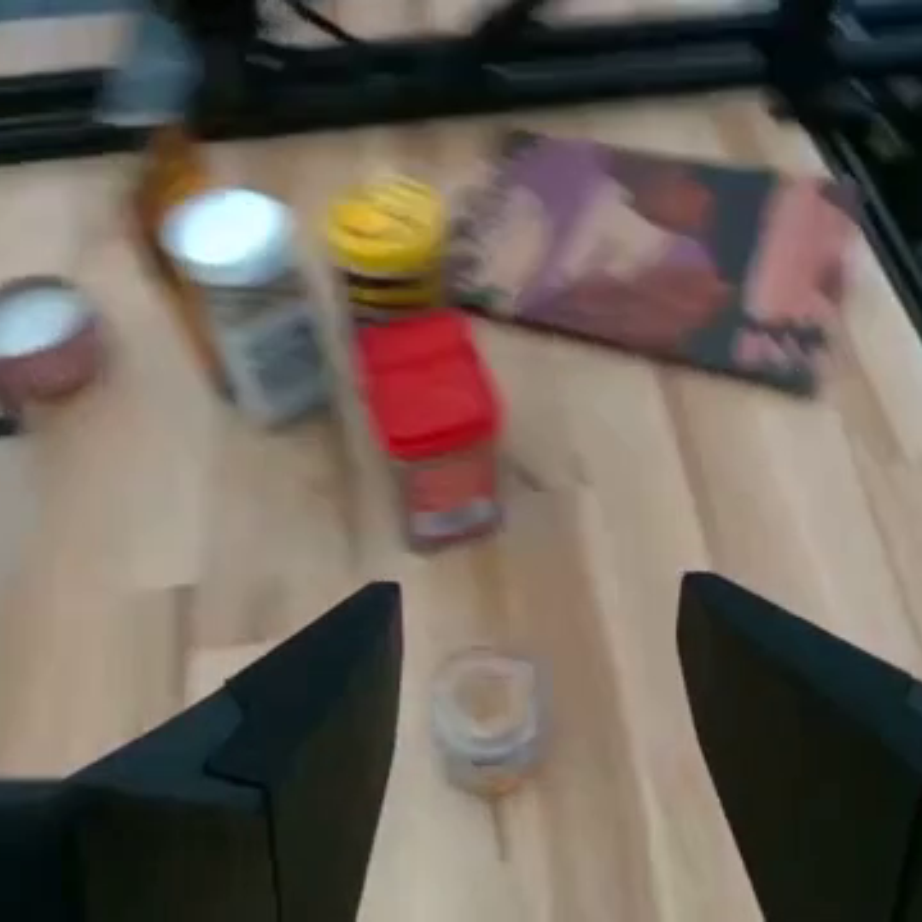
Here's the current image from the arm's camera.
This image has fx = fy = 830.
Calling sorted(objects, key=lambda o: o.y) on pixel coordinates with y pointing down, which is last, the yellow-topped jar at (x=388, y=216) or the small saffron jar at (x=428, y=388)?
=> the small saffron jar
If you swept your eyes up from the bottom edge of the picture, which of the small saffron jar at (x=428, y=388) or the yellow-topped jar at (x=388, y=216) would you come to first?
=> the small saffron jar
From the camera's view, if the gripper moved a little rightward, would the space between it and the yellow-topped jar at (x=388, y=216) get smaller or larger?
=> larger
